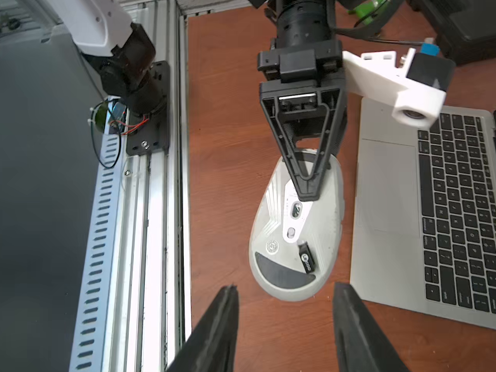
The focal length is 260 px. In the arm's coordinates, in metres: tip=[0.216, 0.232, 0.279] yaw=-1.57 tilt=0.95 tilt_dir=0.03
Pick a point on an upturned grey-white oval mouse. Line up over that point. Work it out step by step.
Upturned grey-white oval mouse: at (318, 231)
Spot straight below the gripper: (292, 300)
Gap right in the picture ≈ 0.018 m
Gap up in the picture ≈ 0.041 m
Picture right, in the arm's axes = (cos(yaw), sin(yaw)) = (cos(-1.57), sin(-1.57)) = (0.001, -1.000)
Picture up, in the arm's axes = (-sin(yaw), cos(yaw)) = (1.000, 0.001)
Move = gap right × picture right + gap up × picture up = 0.018 × (0.001, -1.000) + 0.041 × (1.000, 0.001) = (0.041, -0.018) m
Target = tip + move = (0.216, 0.232) + (0.041, -0.018) = (0.257, 0.214) m
Length of the move = √(0.041² + (-0.018)²) = 0.045 m
Already lined up (within 0.02 m)? 0.045 ≥ 0.02, so no
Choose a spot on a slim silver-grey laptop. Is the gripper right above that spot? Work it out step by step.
Slim silver-grey laptop: at (463, 205)
Spot straight below the gripper: (292, 300)
Gap right in the picture ≈ 0.238 m
Gap up in the picture ≈ 0.113 m
Picture right, in the arm's axes = (cos(yaw), sin(yaw)) = (cos(-1.57), sin(-1.57)) = (0.001, -1.000)
Picture up, in the arm's axes = (-sin(yaw), cos(yaw)) = (1.000, 0.001)
Move = gap right × picture right + gap up × picture up = 0.238 × (0.001, -1.000) + 0.113 × (1.000, 0.001) = (0.113, -0.238) m
Target = tip + move = (0.216, 0.232) + (0.113, -0.238) = (0.329, -0.006) m
Length of the move = √(0.113² + (-0.238)²) = 0.263 m
Lined up (within 0.02 m)? 0.263 ≥ 0.02, so no
